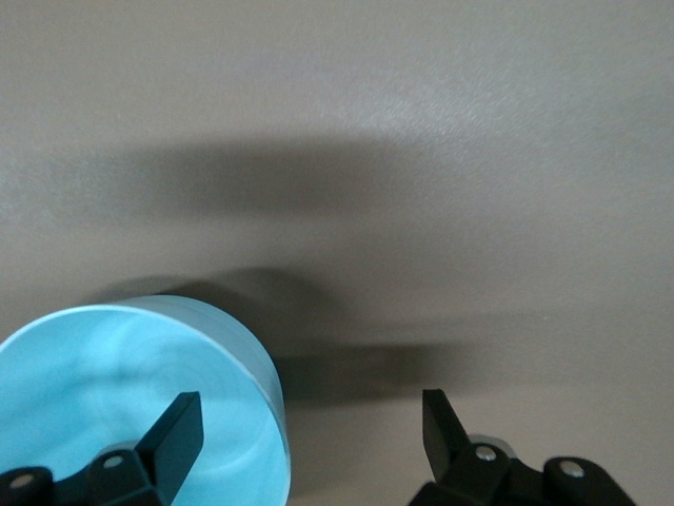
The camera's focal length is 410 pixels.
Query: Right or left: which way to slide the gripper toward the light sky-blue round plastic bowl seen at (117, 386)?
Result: left
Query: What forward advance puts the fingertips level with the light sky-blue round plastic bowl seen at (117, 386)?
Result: 2.7 centimetres
